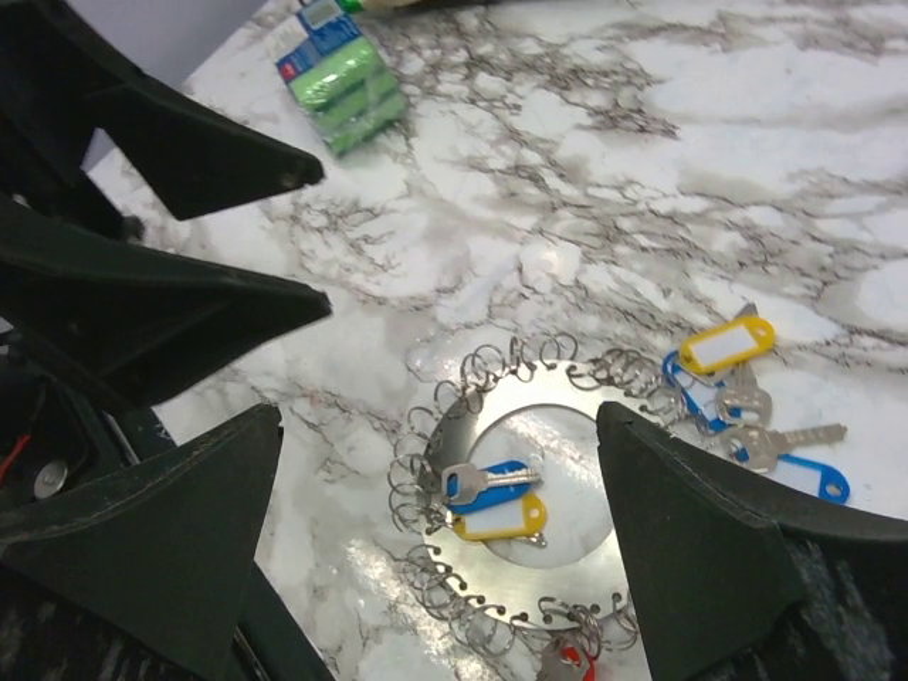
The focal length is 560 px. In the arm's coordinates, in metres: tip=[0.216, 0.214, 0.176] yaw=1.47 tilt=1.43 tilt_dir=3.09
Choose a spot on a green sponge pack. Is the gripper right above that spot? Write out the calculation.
Green sponge pack: at (332, 70)
Going straight down, the gripper lands at: (551, 540)
Gap right in the picture ≈ -0.120 m
Gap up in the picture ≈ 0.342 m
Picture right, in the arm's axes = (cos(yaw), sin(yaw)) = (cos(1.47), sin(1.47)) = (0.101, 0.995)
Picture up, in the arm's axes = (-sin(yaw), cos(yaw)) = (-0.995, 0.101)
Move = gap right × picture right + gap up × picture up = -0.120 × (0.101, 0.995) + 0.342 × (-0.995, 0.101) = (-0.352, -0.085) m
Target = tip + move = (0.216, 0.214) + (-0.352, -0.085) = (-0.136, 0.129) m
Length of the move = √((-0.352)² + (-0.085)²) = 0.362 m
Lined up (within 0.02 m)? 0.362 ≥ 0.02, so no
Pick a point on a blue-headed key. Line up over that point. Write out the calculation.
Blue-headed key: at (471, 488)
Going straight down, the gripper lands at: (551, 540)
Gap right in the picture ≈ -0.038 m
Gap up in the picture ≈ 0.027 m
Picture right, in the arm's axes = (cos(yaw), sin(yaw)) = (cos(1.47), sin(1.47)) = (0.101, 0.995)
Picture up, in the arm's axes = (-sin(yaw), cos(yaw)) = (-0.995, 0.101)
Move = gap right × picture right + gap up × picture up = -0.038 × (0.101, 0.995) + 0.027 × (-0.995, 0.101) = (-0.031, -0.035) m
Target = tip + move = (0.216, 0.214) + (-0.031, -0.035) = (0.185, 0.179) m
Length of the move = √((-0.031)² + (-0.035)²) = 0.047 m
Lined up before the move (within 0.02 m)? 0.047 ≥ 0.02, so no
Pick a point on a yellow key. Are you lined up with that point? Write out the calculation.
Yellow key: at (742, 339)
Going straight down, the gripper lands at: (551, 540)
Gap right in the picture ≈ 0.111 m
Gap up in the picture ≈ 0.089 m
Picture right, in the arm's axes = (cos(yaw), sin(yaw)) = (cos(1.47), sin(1.47)) = (0.101, 0.995)
Picture up, in the arm's axes = (-sin(yaw), cos(yaw)) = (-0.995, 0.101)
Move = gap right × picture right + gap up × picture up = 0.111 × (0.101, 0.995) + 0.089 × (-0.995, 0.101) = (-0.077, 0.119) m
Target = tip + move = (0.216, 0.214) + (-0.077, 0.119) = (0.139, 0.333) m
Length of the move = √((-0.077)² + 0.119²) = 0.142 m
Lined up (within 0.02 m)? 0.142 ≥ 0.02, so no
